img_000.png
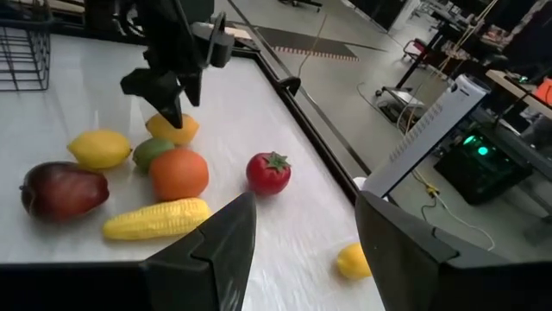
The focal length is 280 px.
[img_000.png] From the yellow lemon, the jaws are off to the right as seen in the photo.
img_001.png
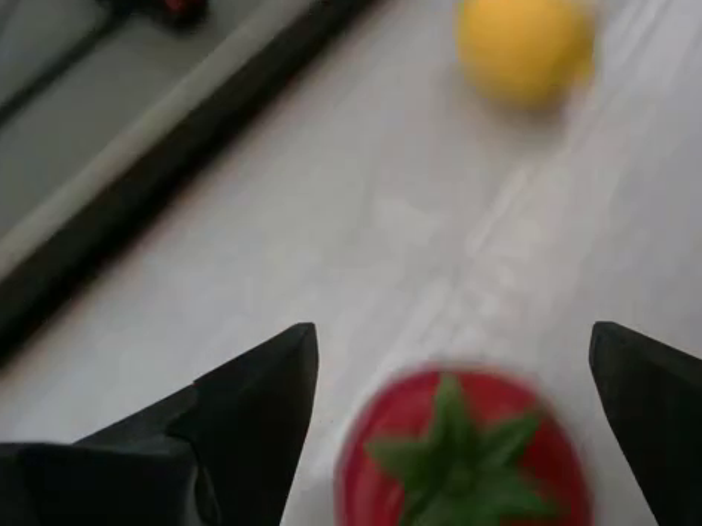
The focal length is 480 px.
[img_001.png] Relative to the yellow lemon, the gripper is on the left.
